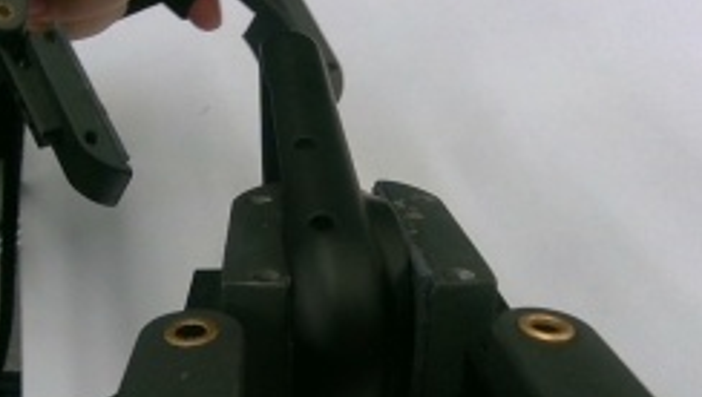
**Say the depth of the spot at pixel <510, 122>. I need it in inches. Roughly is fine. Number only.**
14

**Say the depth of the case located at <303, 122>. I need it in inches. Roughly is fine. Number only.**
4

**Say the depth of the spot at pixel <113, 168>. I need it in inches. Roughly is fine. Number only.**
6

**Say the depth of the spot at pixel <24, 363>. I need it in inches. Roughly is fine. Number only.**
12

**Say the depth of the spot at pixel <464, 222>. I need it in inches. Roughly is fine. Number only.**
12

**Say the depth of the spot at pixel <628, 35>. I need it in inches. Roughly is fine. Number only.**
15

